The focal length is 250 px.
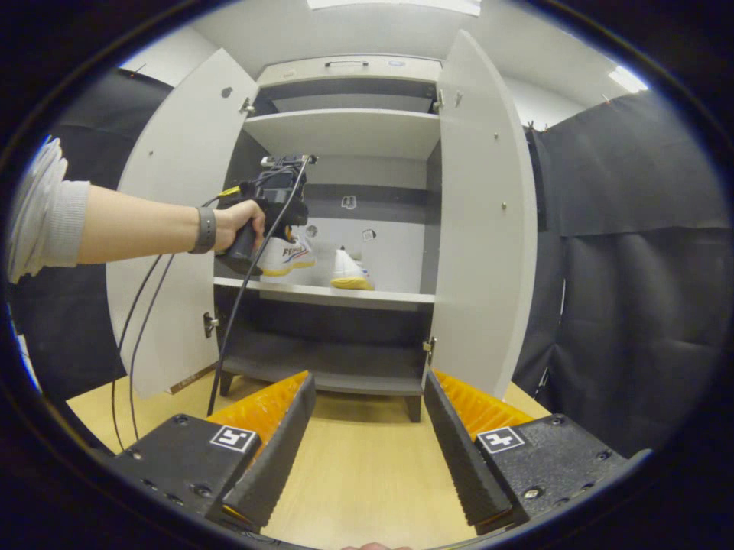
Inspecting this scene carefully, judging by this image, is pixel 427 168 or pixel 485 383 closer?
pixel 485 383

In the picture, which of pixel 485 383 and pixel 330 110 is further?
pixel 330 110

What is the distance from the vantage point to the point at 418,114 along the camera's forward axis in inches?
16.89

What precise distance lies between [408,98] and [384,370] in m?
0.813

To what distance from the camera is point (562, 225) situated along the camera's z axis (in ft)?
2.735

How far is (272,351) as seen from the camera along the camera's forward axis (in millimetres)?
550

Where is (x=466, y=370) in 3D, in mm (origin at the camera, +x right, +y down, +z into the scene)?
(121, 131, 257)

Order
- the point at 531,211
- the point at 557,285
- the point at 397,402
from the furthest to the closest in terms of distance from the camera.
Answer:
1. the point at 557,285
2. the point at 397,402
3. the point at 531,211

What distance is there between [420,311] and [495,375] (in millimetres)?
457

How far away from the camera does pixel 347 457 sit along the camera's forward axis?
0.333 meters

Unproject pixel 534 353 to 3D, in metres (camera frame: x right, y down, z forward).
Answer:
(0.792, 0.413, 0.899)

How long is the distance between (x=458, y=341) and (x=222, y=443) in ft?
1.005

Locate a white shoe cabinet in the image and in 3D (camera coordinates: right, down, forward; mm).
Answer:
(350, 229), at (-48, -152, 709)

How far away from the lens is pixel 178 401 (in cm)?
37.3

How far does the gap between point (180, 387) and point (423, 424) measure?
0.608 meters

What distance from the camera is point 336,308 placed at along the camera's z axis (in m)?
0.694

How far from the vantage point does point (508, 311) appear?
19.2cm

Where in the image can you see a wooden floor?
(350, 466)

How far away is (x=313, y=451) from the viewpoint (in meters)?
0.342
